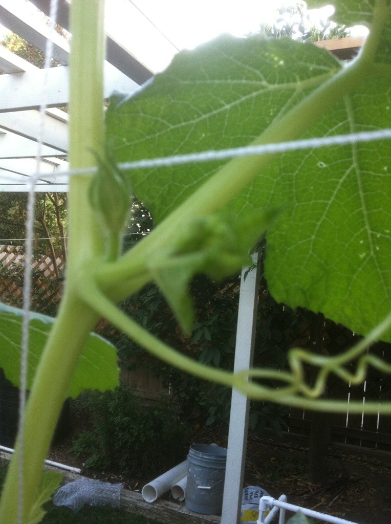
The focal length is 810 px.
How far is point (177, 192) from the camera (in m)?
1.88
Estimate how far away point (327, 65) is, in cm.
182.3
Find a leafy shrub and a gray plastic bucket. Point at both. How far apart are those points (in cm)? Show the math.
Leafy shrub: pixel (130, 434), depth ~ 458.3 cm
Gray plastic bucket: pixel (205, 479), depth ~ 414.3 cm
Gap across the image ~ 44.3 cm
Depth gap = 458.3 - 414.3 = 44.0 cm
Total distance = sqrt(gap across the image**2 + depth gap**2) = sqrt(44.3**2 + 44.0**2) = 62.4 cm
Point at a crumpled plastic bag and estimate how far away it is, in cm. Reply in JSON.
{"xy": [88, 494], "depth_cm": 421.6}
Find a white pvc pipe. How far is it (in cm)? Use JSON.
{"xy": [164, 482], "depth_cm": 427.6}
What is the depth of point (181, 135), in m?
1.86
